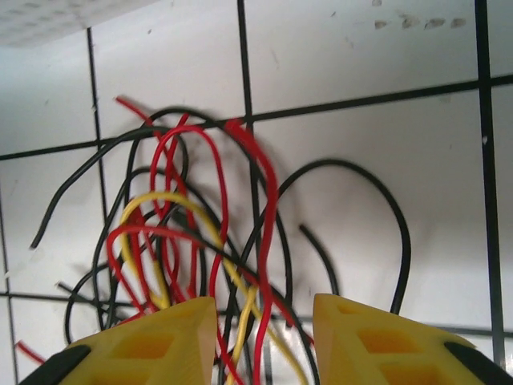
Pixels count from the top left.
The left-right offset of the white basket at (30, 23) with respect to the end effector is 13.7cm to the left.
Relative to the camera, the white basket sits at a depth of 18.7cm.
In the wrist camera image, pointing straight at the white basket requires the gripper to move up.
